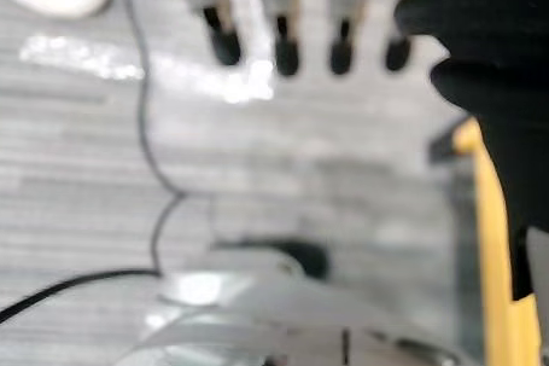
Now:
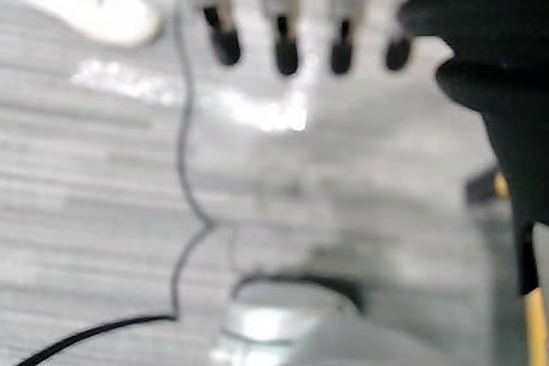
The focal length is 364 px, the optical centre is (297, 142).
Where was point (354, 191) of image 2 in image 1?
[318, 157]
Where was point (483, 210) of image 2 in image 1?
[444, 169]
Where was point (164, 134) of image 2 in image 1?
[122, 108]
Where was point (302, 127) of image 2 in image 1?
[269, 97]
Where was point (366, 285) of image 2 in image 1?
[332, 247]
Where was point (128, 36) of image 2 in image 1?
[74, 8]
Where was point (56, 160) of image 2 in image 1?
[8, 139]
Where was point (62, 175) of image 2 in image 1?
[16, 155]
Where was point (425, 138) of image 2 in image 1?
[388, 101]
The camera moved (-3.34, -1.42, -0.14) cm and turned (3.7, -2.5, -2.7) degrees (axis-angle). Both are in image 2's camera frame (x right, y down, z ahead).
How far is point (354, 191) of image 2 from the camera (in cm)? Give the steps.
In image 1: (318, 157)
Lens distortion: small
Corrected for the turn = (318, 157) rotated by (-3.7, 2.5, 2.7) degrees = (333, 182)
Parallax in x = 333 − 354 = -21 px
Pixels from centre = 333 − 297 = 36 px
Depth = (focal length × move right − pixels from centre × move ahead) ÷ parallax = (364 × (-3.34) − 36 × (-0.14)) ÷ (-21) = (-1215.76 − (-5.04)) ÷ (-21) = -1210.72 ÷ (-21) = 57.7 cm
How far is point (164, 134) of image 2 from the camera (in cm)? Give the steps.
In image 1: (122, 108)
Lens distortion: small
Corrected for the turn = (122, 108) rotated by (-3.7, 2.5, 2.7) degrees = (143, 124)
Parallax in x = 143 − 164 = -21 px
Pixels from centre = 143 − 297 = -154 px
Depth = (focal length × move right − pixels from centre × move ahead) ÷ parallax = (364 × (-3.34) − (-154) × (-0.14)) ÷ (-21) = (-1215.76 − 21.56) ÷ (-21) = -1237.32 ÷ (-21) = 58.9 cm
